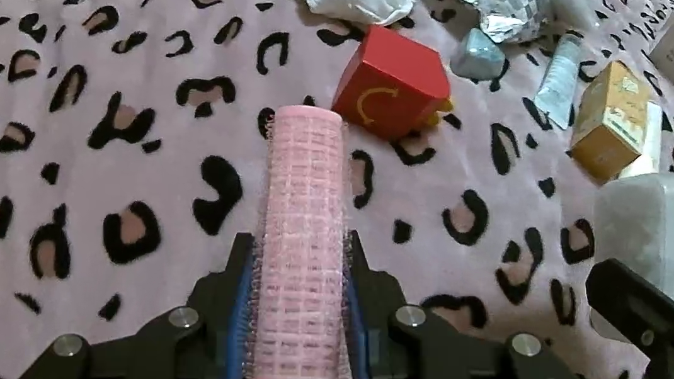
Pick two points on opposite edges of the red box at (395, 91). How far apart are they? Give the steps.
Actual size ≈ 6.3 cm
Endpoints: (374, 134), (420, 43)
Apparent size = sqrt((420 - 374)^2 + (134 - 43)^2) = 102 px
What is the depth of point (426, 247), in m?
0.203
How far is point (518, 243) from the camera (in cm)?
20.5
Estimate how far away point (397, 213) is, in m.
0.211
